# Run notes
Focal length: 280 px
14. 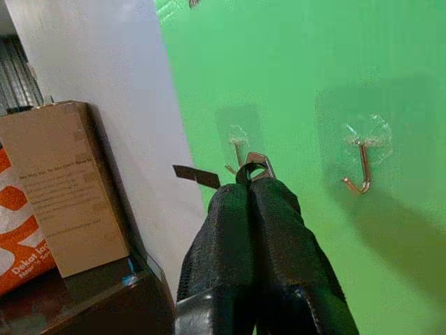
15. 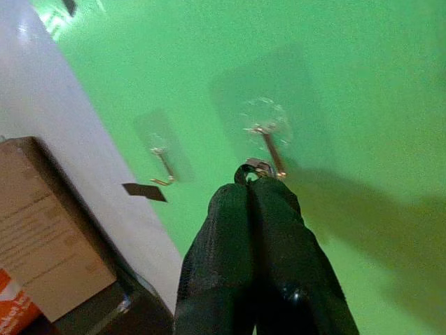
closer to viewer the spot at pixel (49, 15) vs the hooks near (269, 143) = hooks near (269, 143)
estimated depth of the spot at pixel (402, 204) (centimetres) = 9
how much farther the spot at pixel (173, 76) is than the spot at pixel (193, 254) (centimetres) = 7
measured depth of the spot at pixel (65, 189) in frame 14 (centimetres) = 62
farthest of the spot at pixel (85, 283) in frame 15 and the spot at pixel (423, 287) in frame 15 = spot at pixel (85, 283) in frame 15
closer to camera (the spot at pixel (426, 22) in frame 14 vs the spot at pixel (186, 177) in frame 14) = spot at pixel (426, 22) in frame 14
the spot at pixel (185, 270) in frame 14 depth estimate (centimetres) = 7
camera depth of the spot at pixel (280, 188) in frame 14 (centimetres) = 9
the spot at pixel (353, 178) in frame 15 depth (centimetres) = 10
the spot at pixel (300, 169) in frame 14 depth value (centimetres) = 17
